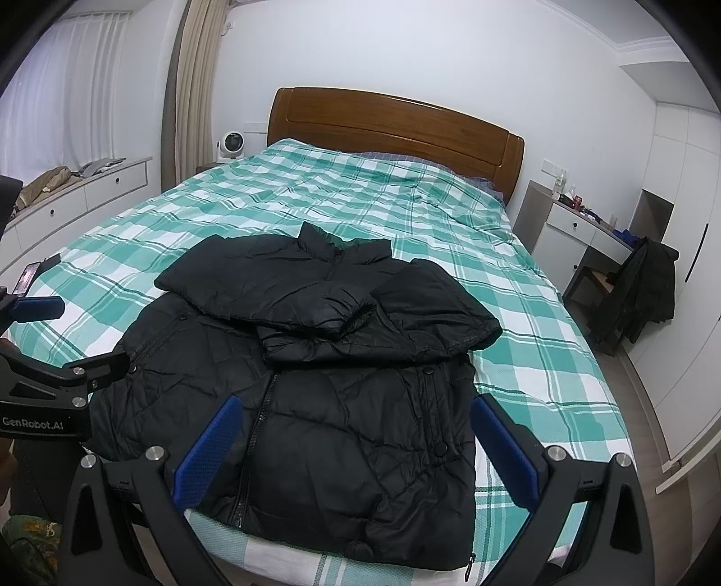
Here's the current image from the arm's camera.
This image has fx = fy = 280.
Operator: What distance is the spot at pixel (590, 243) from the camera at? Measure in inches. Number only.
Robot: 53.5
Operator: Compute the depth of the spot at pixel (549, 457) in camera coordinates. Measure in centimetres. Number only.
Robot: 6.5
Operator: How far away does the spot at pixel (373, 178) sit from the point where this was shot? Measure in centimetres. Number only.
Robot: 142.9
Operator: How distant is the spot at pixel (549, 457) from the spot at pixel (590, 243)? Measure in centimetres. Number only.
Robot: 208.4
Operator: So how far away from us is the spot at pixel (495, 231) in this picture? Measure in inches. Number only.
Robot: 41.5
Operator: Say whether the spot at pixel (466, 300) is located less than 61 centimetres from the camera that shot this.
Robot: Yes.
